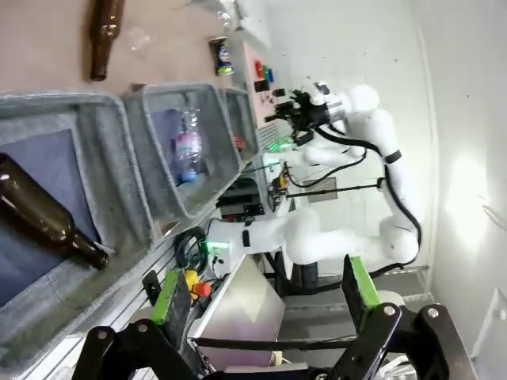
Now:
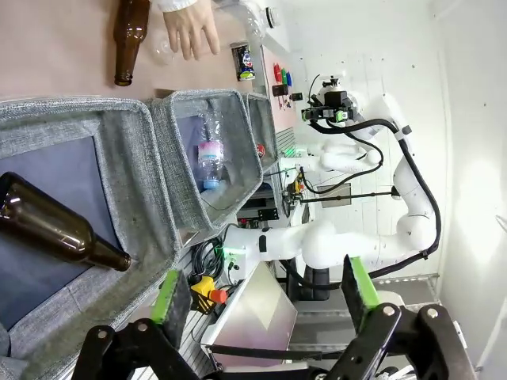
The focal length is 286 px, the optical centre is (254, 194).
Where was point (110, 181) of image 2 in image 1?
[87, 172]
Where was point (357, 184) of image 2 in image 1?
[342, 177]
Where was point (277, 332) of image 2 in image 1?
[265, 326]
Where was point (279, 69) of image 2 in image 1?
[260, 65]
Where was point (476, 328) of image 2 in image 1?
[468, 317]
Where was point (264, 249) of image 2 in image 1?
[247, 244]
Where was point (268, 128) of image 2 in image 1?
[248, 122]
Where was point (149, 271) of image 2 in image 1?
[126, 260]
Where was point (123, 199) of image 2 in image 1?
[100, 190]
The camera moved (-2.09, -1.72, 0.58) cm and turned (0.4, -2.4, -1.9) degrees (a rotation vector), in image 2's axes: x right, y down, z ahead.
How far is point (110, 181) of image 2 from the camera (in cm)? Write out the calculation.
In image 1: (87, 172)
Lens distortion: too large to triangulate
Estimated depth ≈ 35.1 cm
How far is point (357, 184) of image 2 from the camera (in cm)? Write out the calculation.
In image 1: (342, 177)
Lens distortion: too large to triangulate
Estimated depth ≈ 334.7 cm
